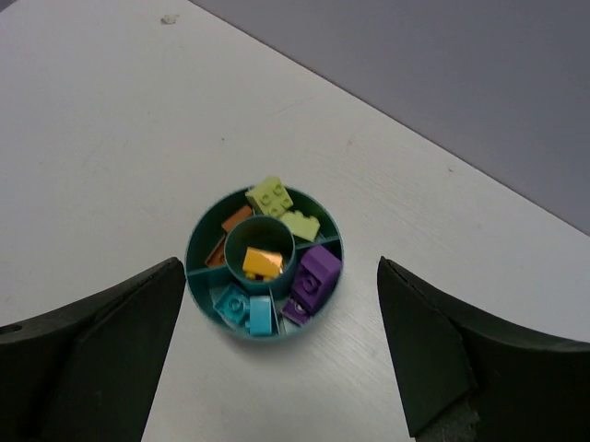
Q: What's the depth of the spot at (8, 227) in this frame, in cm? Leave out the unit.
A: 46.8
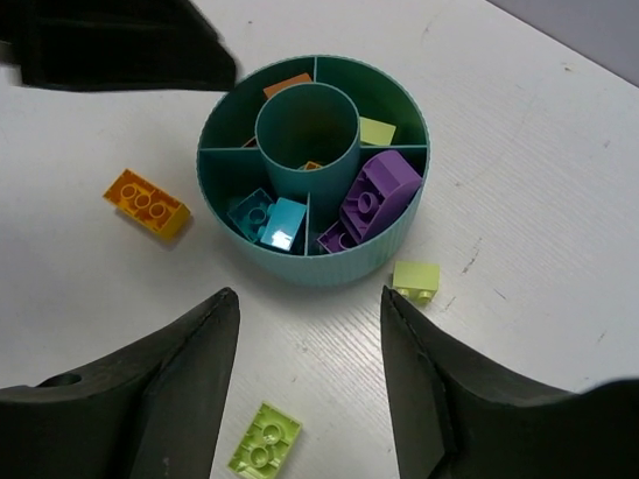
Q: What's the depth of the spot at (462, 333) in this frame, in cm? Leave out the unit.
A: 33.2
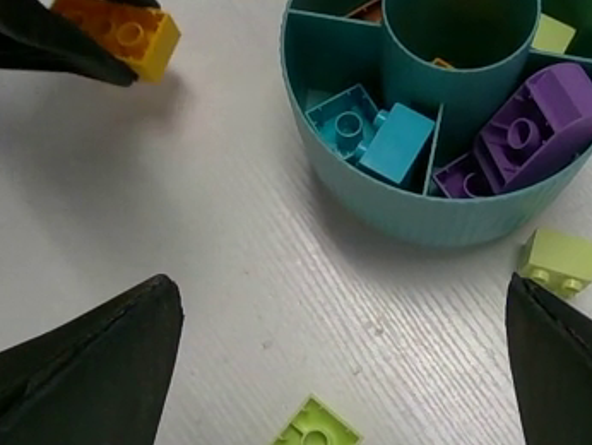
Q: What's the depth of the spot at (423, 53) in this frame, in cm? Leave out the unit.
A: 32.9
